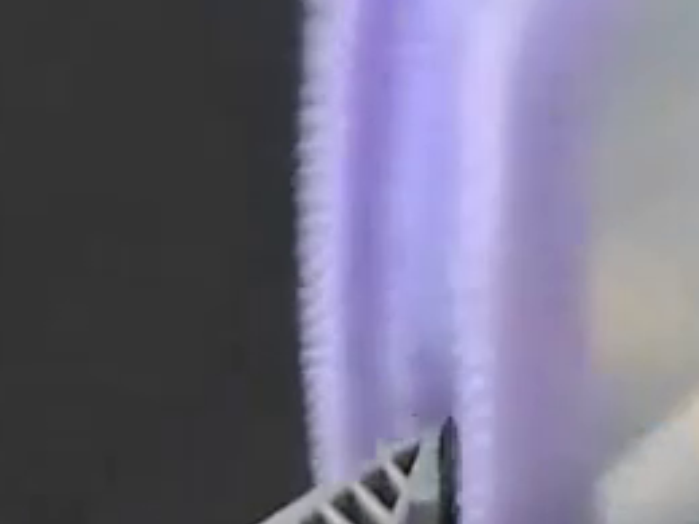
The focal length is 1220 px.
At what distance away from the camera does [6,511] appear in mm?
311

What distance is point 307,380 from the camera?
0.287 meters

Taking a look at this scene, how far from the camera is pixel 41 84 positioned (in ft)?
1.164

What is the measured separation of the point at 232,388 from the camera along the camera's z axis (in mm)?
295

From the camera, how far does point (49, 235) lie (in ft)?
1.098

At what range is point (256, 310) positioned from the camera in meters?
0.300

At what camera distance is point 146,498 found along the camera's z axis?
0.295 m

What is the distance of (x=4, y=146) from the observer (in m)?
0.353
